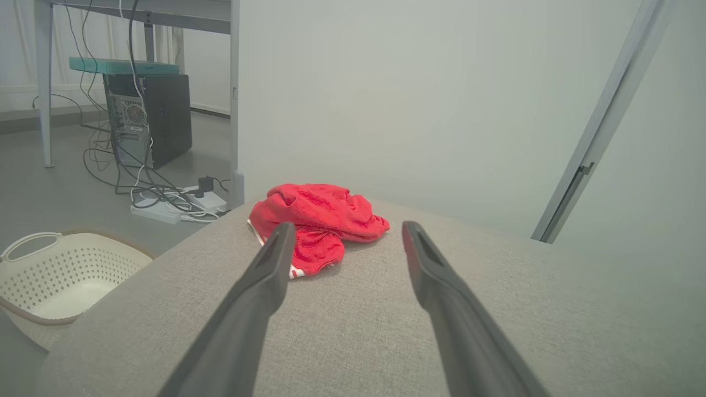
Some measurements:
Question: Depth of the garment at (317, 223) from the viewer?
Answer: Roughly 32.5 centimetres.

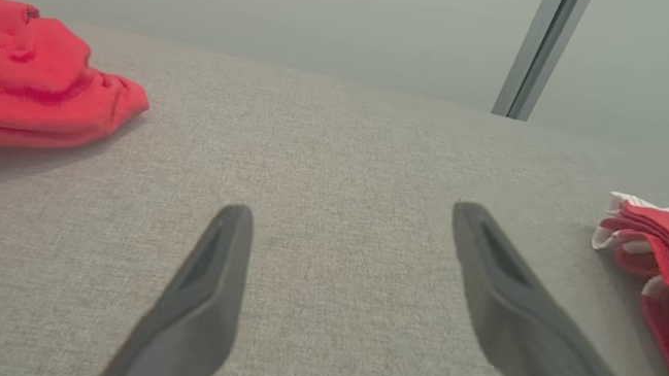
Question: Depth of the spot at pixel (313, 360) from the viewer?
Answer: Roughly 20.6 centimetres.

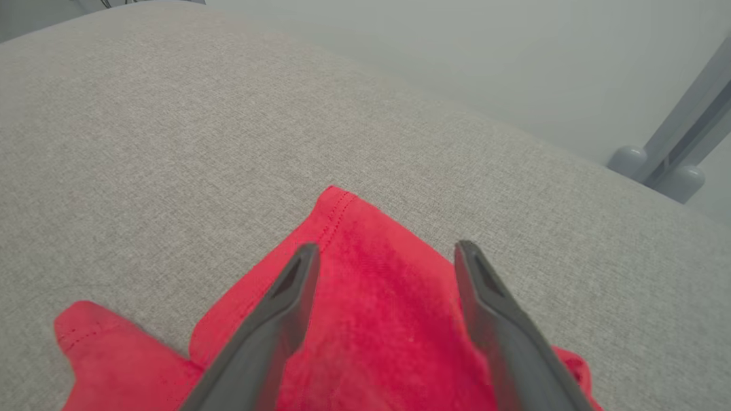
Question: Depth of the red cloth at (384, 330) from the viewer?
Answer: Roughly 14.1 centimetres.

